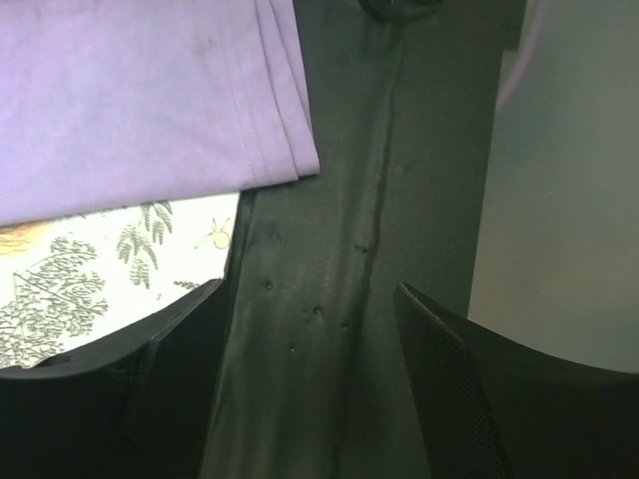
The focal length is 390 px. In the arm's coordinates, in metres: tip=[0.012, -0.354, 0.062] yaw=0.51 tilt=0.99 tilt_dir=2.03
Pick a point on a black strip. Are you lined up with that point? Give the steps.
Black strip: pixel (377, 210)
Where the gripper would land if lowered straight down: (301, 290)
Offset right in the picture ≈ 0.038 m
Offset up in the picture ≈ 0.041 m
Picture right, in the arm's axes = (cos(yaw), sin(yaw)) = (cos(0.51), sin(0.51)) = (0.873, 0.488)
Picture up, in the arm's axes = (-sin(yaw), cos(yaw)) = (-0.488, 0.873)
Move = offset right · picture right + offset up · picture up = 0.038 · (0.873, 0.488) + 0.041 · (-0.488, 0.873) = (0.013, 0.054) m
Target = tip + move = (0.012, -0.354) + (0.013, 0.054) = (0.025, -0.300) m
Distance to move = √(0.013² + 0.054²) = 0.056 m
Lined up (within 0.02 m)? 0.056 ≥ 0.02, so no
